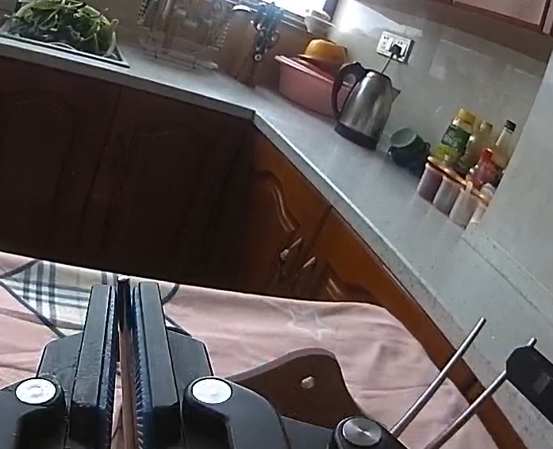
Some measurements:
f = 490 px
Give an estimate of the distance between the surface at column 293, row 213 and the surface at column 255, row 251.
approximately 16.1 cm
Give an estimate of the distance between the surface at column 20, row 238 and the surface at column 216, row 346.
approximately 99.0 cm
Give an estimate of the distance between the surface at column 185, row 185 and the surface at column 21, row 352.
approximately 99.3 cm
Tell me the distance from the viewpoint to the surface at column 510, row 174.
approximately 94.5 cm
Please tell me the depth of the surface at column 255, row 251 as seen from the camera.
approximately 115.6 cm
